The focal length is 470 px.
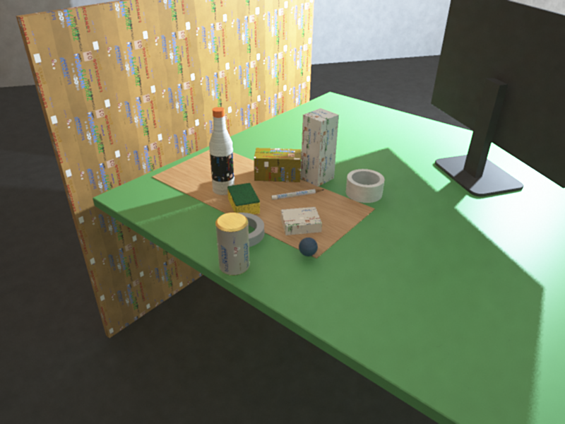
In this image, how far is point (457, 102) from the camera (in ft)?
4.65

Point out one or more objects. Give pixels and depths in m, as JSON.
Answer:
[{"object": "can", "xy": [232, 243], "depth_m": 0.955}, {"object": "bottle", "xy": [221, 154], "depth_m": 1.208}, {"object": "monitor", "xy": [503, 90], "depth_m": 1.217}, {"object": "box", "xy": [318, 146], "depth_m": 1.251}]

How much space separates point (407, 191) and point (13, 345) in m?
1.41

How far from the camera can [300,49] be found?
74.63 inches

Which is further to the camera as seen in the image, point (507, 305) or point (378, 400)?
point (378, 400)

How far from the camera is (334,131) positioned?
1.27 metres

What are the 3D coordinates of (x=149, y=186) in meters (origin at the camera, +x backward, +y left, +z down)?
(-1.310, 0.369, -0.069)

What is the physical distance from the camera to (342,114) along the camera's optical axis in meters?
1.77

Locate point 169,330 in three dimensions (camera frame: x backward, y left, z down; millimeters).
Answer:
(-1688, 402, 422)

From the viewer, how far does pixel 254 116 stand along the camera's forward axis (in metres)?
1.83

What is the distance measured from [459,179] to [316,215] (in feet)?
1.55

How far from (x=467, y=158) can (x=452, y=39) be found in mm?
357

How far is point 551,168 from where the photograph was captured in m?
1.12

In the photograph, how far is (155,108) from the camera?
4.763 ft

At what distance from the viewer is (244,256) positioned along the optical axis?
3.238 feet

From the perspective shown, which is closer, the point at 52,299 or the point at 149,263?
the point at 149,263

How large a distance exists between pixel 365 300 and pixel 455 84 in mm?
805

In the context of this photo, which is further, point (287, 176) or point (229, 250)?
point (287, 176)
